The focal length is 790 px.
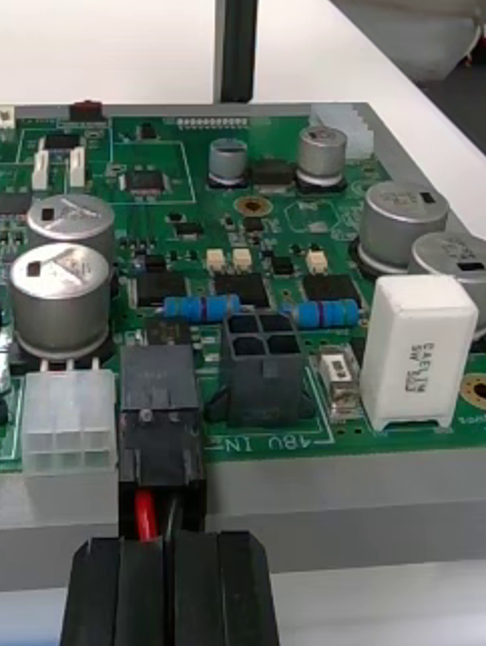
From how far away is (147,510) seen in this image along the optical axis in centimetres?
11.6

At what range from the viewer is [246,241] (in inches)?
7.18

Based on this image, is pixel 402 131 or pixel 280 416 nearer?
pixel 280 416

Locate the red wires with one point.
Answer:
(143, 508)

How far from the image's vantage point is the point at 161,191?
198 mm

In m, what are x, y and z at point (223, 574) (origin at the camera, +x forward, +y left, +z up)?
(0.102, 0.003, -0.031)

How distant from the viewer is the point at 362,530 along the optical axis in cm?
12.8

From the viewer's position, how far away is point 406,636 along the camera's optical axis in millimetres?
168

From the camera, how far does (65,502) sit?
0.122 metres

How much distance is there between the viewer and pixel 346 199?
202 millimetres

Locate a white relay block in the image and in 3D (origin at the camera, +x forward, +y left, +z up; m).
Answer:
(410, 348), at (0.128, -0.026, -0.004)

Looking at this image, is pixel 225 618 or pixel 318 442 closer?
pixel 225 618

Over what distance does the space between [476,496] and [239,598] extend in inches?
1.84

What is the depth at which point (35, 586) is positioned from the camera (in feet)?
0.412

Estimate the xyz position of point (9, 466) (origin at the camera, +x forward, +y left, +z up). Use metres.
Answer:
(0.127, 0.037, -0.022)

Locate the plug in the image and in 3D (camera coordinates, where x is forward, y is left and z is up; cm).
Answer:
(159,412), at (12.0, 1.3, -1.3)

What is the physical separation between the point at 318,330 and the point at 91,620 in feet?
0.254

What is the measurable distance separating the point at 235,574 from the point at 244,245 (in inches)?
3.64

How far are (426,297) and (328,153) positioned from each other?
0.081 meters

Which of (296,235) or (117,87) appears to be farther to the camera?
(117,87)
